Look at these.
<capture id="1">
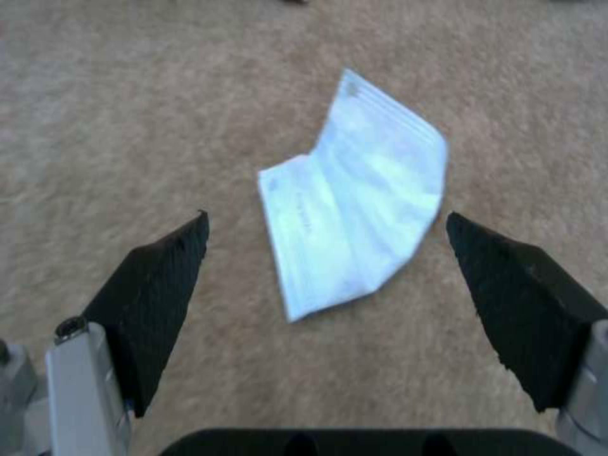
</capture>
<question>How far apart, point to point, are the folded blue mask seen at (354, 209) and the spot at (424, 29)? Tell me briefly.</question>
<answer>Close to 8.6 in.</answer>
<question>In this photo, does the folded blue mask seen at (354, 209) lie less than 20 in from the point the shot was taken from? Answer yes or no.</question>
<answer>Yes.</answer>
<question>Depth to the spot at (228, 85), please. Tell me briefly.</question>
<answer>It's about 11.0 in away.</answer>
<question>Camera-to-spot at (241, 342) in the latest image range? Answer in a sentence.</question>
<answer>The spot at (241, 342) in the latest image sits about 6.8 in away.</answer>
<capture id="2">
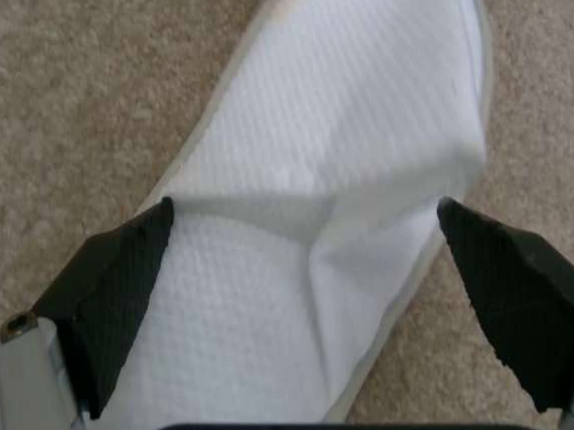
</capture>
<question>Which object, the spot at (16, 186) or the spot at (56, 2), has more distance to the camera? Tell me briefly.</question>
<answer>The spot at (56, 2) is further away.</answer>
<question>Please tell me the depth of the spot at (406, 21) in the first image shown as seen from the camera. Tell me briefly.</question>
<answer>Estimated at 13.3 in.</answer>
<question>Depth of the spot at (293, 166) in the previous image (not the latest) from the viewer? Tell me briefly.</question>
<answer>It's about 8.8 in away.</answer>
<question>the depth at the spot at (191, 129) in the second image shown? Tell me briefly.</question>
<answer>5.5 in.</answer>
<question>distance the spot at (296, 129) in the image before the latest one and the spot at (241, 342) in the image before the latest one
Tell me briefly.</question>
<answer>It comes to 5.5 in.</answer>
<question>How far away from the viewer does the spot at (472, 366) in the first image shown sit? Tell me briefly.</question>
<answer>It's roughly 6.6 in from the lens.</answer>
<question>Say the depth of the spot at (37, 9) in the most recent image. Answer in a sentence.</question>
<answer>The spot at (37, 9) in the most recent image sits about 5.4 in away.</answer>
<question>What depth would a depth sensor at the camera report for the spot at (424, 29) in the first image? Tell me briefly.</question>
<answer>I'd estimate 13.0 in.</answer>
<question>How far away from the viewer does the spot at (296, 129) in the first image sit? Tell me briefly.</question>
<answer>Close to 10.0 in.</answer>
